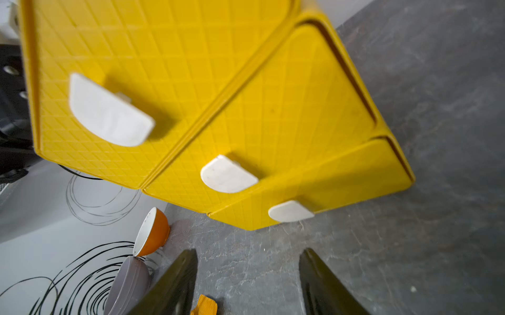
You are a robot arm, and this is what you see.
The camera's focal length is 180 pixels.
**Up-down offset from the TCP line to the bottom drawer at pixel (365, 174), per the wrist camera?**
That's 0.023 meters up, gripper frame.

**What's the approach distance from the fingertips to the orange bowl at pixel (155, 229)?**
That'd be 0.251 meters.

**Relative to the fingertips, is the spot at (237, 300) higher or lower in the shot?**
In the shot, the spot at (237, 300) appears lower than the fingertips.

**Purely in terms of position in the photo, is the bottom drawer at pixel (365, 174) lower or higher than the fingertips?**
In the photo, the bottom drawer at pixel (365, 174) appears higher than the fingertips.

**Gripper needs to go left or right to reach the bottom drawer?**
That's right.

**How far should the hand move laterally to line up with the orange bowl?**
About 0.230 meters to the left.

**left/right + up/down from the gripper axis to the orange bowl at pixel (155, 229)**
The gripper should go 0.230 meters to the left and 0.256 meters down.

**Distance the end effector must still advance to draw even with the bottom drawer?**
Still 0.043 meters.

